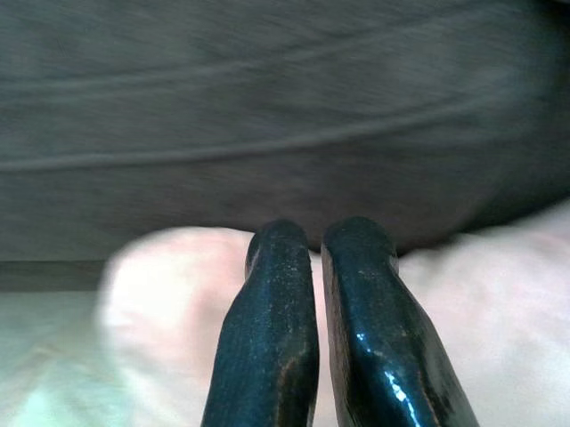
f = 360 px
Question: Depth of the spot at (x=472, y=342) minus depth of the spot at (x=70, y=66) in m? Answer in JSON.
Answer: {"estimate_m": 0.044}

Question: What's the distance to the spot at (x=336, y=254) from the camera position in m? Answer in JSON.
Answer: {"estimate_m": 0.076}

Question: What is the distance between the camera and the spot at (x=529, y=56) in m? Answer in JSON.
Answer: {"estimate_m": 0.148}

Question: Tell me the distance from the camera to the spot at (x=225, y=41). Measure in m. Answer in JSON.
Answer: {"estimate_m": 0.142}

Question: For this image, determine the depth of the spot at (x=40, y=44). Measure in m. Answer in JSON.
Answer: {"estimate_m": 0.141}

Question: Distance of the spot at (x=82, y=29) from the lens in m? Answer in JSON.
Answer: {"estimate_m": 0.140}

